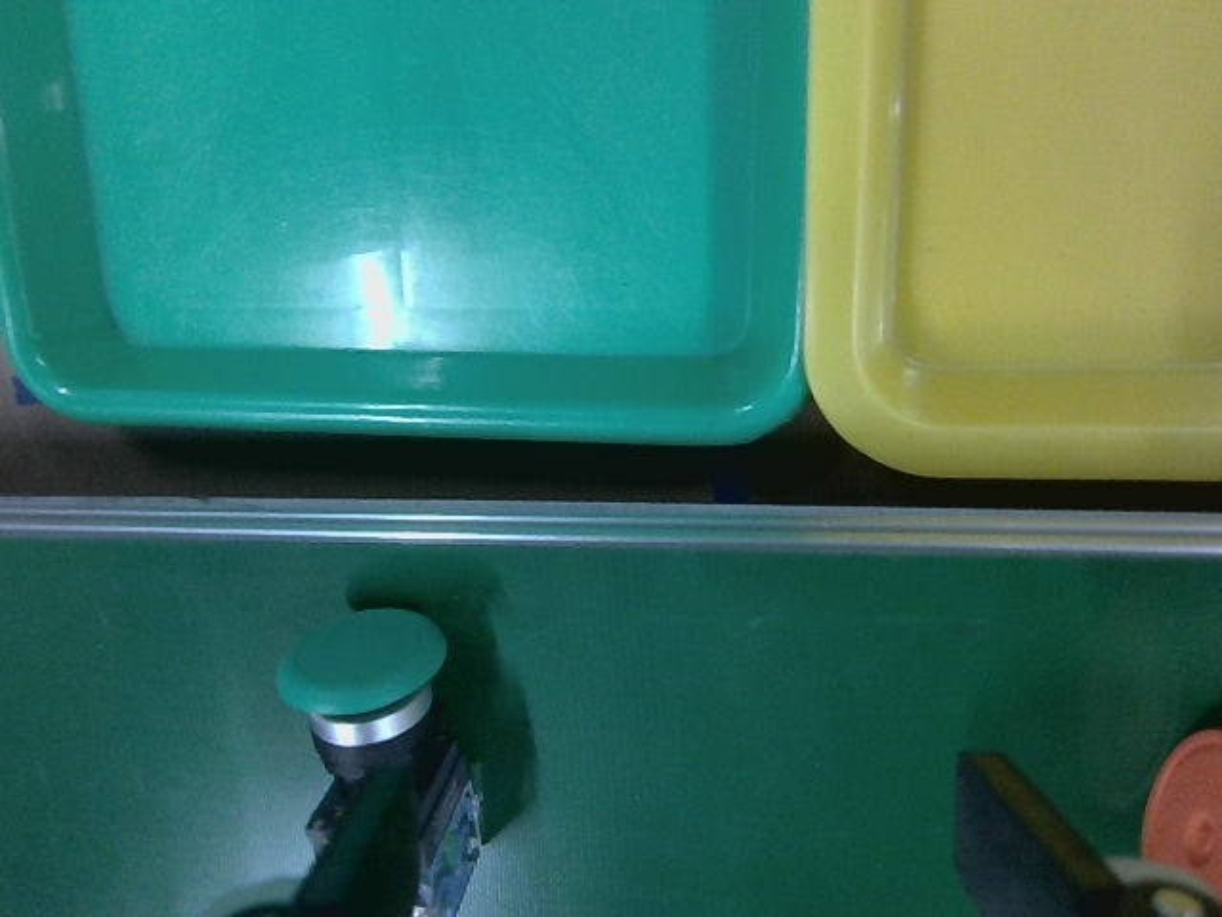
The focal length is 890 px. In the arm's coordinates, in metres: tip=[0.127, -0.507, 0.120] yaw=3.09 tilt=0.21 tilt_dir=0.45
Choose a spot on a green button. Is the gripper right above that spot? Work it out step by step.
Green button: pixel (375, 658)
Going straight down, the gripper lands at: (706, 654)
Offset right in the picture ~ -0.080 m
Offset up in the picture ~ -0.002 m
Picture right, in the arm's axes = (cos(yaw), sin(yaw)) = (cos(3.09), sin(3.09)) = (-0.999, 0.052)
Picture up, in the arm's axes = (-sin(yaw), cos(yaw)) = (-0.052, -0.999)
Move = offset right * picture right + offset up * picture up = -0.080 * (-0.999, 0.052) + (-0.002) * (-0.052, -0.999) = (0.080, -0.002) m
Goal = tip + move = (0.127, -0.507) + (0.080, -0.002) = (0.207, -0.509) m
Distance to move = sqrt(0.080**2 + (-0.002)**2) = 0.080 m
Lined up (within 0.02 m)? 0.080 >= 0.02, so no
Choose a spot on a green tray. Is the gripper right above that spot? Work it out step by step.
Green tray: pixel (455, 218)
Going straight down, the gripper lands at: (706, 654)
Offset right in the picture ~ -0.080 m
Offset up in the picture ~ 0.105 m
Picture right, in the arm's axes = (cos(yaw), sin(yaw)) = (cos(3.09), sin(3.09)) = (-0.999, 0.052)
Picture up, in the arm's axes = (-sin(yaw), cos(yaw)) = (-0.052, -0.999)
Move = offset right * picture right + offset up * picture up = -0.080 * (-0.999, 0.052) + 0.105 * (-0.052, -0.999) = (0.074, -0.109) m
Goal = tip + move = (0.127, -0.507) + (0.074, -0.109) = (0.201, -0.616) m
Distance to move = sqrt(0.074**2 + (-0.109)**2) = 0.132 m
Lined up (within 0.02 m)? 0.132 >= 0.02, so no
